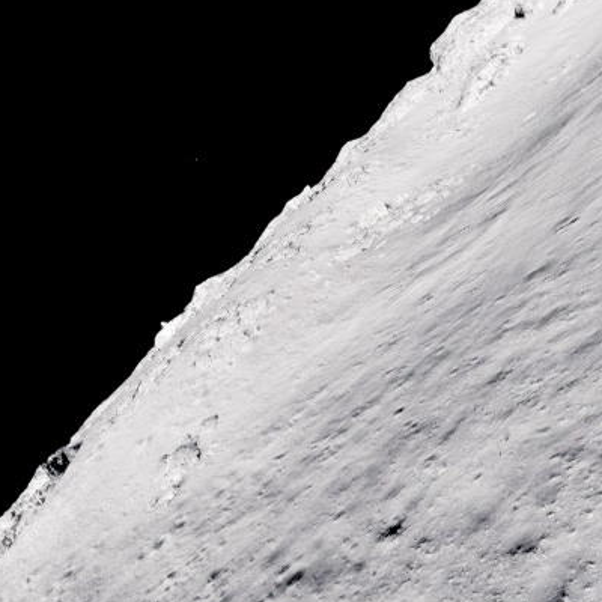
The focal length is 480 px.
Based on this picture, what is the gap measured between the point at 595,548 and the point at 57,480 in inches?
1702

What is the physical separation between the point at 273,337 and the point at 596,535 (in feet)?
83.8

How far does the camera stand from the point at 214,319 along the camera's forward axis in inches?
1600

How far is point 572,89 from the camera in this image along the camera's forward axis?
31.2m

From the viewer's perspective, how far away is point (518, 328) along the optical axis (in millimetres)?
12568

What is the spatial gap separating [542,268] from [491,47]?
49.8 metres

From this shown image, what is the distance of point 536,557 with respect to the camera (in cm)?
709

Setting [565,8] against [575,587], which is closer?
[575,587]

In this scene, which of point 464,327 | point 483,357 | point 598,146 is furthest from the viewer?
point 598,146

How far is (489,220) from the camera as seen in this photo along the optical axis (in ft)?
72.0

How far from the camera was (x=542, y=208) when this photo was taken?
17972 mm

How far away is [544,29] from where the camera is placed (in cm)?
4638

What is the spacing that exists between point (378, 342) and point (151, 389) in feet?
84.7

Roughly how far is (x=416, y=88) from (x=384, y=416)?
6006 cm

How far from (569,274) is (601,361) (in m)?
4.23

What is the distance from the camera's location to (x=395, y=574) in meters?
9.19

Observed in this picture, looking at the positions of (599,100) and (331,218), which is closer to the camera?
(599,100)

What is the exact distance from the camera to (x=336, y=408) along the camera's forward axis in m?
18.5

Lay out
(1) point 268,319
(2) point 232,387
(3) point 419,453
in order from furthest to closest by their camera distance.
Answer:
(1) point 268,319, (2) point 232,387, (3) point 419,453

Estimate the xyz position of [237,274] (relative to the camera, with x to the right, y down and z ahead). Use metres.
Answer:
(-6.16, -2.82, 48.35)

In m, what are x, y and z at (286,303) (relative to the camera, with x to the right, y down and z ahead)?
(-0.88, 0.01, 34.09)

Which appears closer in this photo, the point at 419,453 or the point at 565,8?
the point at 419,453

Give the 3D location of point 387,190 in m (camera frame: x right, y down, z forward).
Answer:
(7.69, -9.83, 41.12)
